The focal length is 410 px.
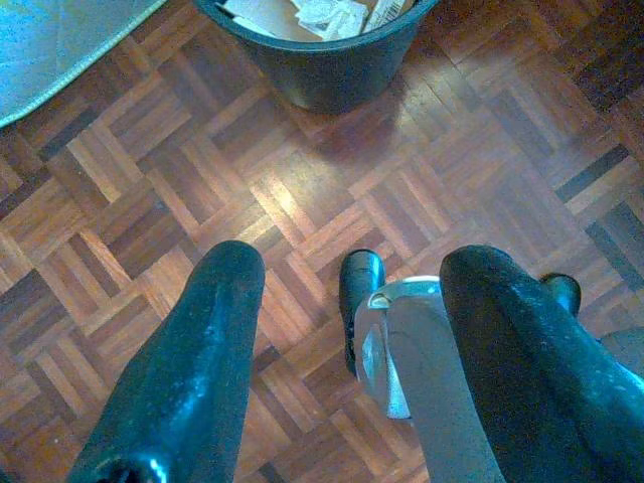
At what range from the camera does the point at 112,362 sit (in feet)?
2.185

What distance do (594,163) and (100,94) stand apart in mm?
793

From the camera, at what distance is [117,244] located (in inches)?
26.15

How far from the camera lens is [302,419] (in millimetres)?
649

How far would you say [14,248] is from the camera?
67.6 centimetres

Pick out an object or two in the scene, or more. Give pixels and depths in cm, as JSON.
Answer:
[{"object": "parquet floor", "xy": [132, 181], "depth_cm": 66.1}]

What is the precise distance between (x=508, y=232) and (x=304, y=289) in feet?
1.083

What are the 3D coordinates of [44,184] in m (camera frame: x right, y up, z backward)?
(-0.465, 0.097, -0.671)

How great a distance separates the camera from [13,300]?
26.67 inches

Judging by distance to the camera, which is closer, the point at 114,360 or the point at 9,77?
the point at 9,77

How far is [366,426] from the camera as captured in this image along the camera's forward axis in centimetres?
64.0

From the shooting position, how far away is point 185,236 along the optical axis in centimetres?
65.8

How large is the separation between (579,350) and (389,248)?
1.910 feet

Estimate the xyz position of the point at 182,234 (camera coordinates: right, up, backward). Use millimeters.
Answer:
(-229, 13, -658)

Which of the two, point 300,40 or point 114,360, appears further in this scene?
point 114,360

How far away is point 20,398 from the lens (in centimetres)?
67.8

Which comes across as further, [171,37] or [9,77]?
[171,37]

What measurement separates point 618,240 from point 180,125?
70.9 cm
